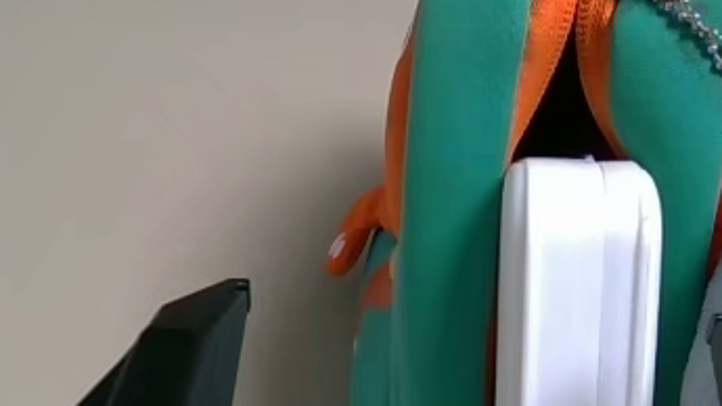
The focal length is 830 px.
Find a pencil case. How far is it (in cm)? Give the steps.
Position in the image: (574, 363)
Opposite edges: (497, 372), (654, 380)
Span in the image = √((654 - 497)² + (380 - 372)²) = 157 px
Physical span ≈ 3.0 cm
Depth = focal length · physical span / span in the image = 830 · 3.0 / 157 = 15.9 cm
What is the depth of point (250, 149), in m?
0.455
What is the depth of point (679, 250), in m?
0.163
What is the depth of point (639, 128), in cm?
16.3
